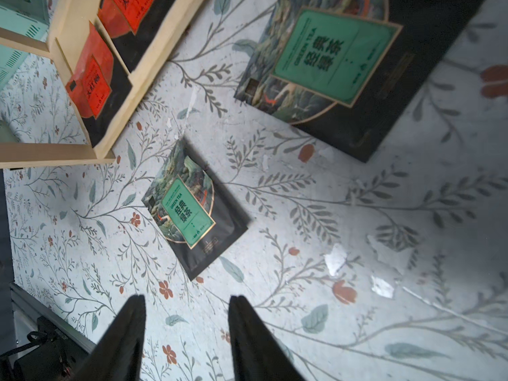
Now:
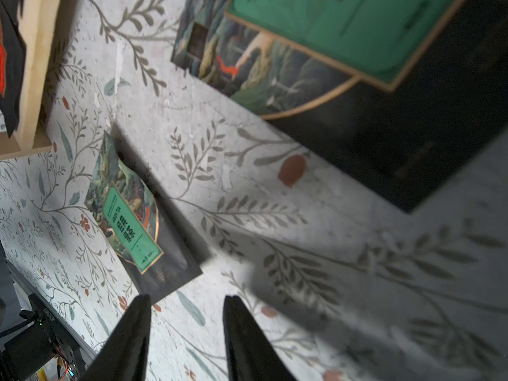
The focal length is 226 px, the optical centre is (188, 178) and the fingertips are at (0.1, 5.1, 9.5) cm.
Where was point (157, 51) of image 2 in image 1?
[223, 92]
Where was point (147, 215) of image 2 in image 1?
[205, 195]
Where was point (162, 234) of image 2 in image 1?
[214, 209]
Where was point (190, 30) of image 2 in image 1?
[247, 81]
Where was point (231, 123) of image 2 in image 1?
[269, 130]
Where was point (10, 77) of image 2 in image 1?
[108, 106]
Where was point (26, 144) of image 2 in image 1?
[102, 154]
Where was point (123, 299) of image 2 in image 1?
[165, 282]
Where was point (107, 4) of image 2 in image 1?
[190, 67]
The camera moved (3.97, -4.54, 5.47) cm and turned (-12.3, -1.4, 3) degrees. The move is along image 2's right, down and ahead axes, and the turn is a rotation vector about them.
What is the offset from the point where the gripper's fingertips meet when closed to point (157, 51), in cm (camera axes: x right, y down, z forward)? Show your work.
In image 1: (223, 92)
Lens distortion: small
With the camera's turn undone = (223, 92) rotated by (12.3, 1.4, -3) degrees = (227, 28)
Shift in x = 227 - 157 = 70 px
Pixels from centre = 227 - 188 = 39 px
Depth = (focal length · move right - pixels from centre · move ahead) / shift = (226 · 3.97 - 39 · 5.47) / 70 = (897.22 - 213.33) / 70 = 683.89 / 70 = 9.8 cm
Right of the camera ≈ -1.3 cm
Down from the camera ≈ -5.2 cm
Offset = (right, down, depth) - fingertips = (-1.3, -5.2, 9.8) - (0.1, 5.1, 9.5) = (-1.4, -10.3, 0.3) cm
Would the fingertips close on that exact spot? no
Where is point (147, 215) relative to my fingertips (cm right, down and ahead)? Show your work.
In image 1: (205, 195)
Lens distortion: small
With the camera's turn undone = (205, 195) rotated by (12.3, 1.4, -3) degrees = (210, 145)
Shift in y = 145 - 215 = -70 px
Pixels from centre = 145 - 178 = -33 px
Depth = (focal length · move down - pixels from centre · move ahead) / shift = (226 · (-4.54) - (-33) · 5.47) / (-70) = (-1026.04 - (-180.51)) / (-70) = -845.53 / (-70) = 12.1 cm
Right of the camera ≈ -2.2 cm
Down from the camera ≈ 1.8 cm
Offset = (right, down, depth) - fingertips = (-2.2, 1.8, 12.1) - (0.1, 5.1, 9.5) = (-2.3, -3.3, 2.6) cm
Would the fingertips close on that exact spot? no
